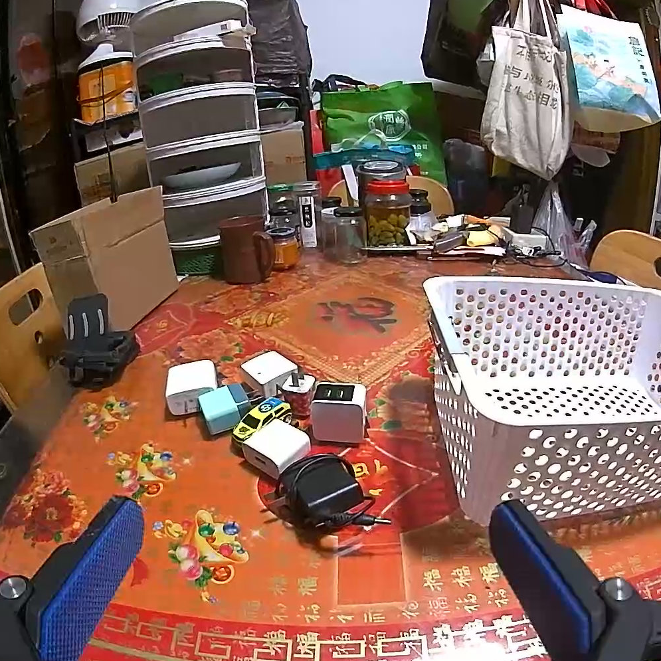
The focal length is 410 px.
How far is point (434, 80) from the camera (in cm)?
118.1
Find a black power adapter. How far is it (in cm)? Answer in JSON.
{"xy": [321, 491], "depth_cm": 28.0}
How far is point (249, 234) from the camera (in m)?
0.67
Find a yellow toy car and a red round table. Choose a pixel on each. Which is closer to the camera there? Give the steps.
Yellow toy car: pixel (262, 416), depth ≈ 37.3 cm
Red round table: pixel (275, 601), depth ≈ 25.0 cm
Compare the depths: 25.0 < 37.3
Answer: red round table
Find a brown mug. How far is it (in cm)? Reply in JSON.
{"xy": [245, 249], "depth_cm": 68.5}
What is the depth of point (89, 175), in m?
1.02
